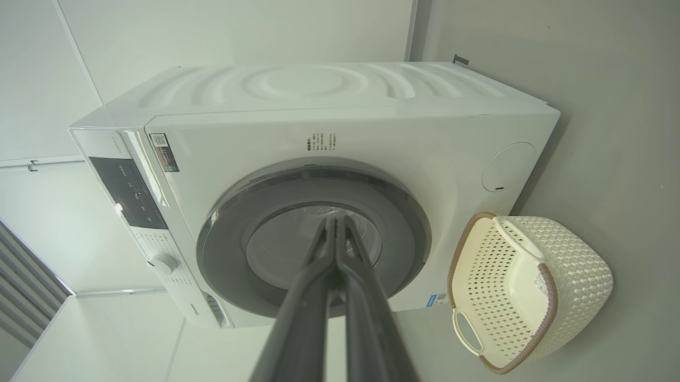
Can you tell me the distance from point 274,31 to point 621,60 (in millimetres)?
840

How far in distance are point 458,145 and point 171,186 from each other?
0.424 metres

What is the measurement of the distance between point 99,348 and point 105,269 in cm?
36.0

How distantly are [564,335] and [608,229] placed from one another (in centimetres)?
16.3

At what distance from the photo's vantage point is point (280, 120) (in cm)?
34.6

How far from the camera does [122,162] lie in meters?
0.356

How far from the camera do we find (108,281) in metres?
1.321

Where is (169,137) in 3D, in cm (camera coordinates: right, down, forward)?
(-21.8, -6.6, 33.9)

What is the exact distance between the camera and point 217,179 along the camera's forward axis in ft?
1.249

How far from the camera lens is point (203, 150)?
35.4cm

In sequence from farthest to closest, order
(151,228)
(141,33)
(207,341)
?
(207,341) > (141,33) > (151,228)

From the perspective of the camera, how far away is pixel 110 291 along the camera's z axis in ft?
4.441

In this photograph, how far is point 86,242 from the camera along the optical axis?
117.7 cm

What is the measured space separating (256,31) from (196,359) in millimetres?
1358

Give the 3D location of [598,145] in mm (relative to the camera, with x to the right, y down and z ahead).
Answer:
(363, -59, 353)

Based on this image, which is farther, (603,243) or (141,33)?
(141,33)

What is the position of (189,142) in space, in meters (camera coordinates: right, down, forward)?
(-0.195, -0.060, 0.346)

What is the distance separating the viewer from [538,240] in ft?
1.211

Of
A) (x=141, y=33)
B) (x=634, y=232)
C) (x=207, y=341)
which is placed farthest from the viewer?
(x=207, y=341)

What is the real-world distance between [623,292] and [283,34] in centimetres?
98.9

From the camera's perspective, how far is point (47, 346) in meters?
1.119

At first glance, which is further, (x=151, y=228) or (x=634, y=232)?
(x=151, y=228)
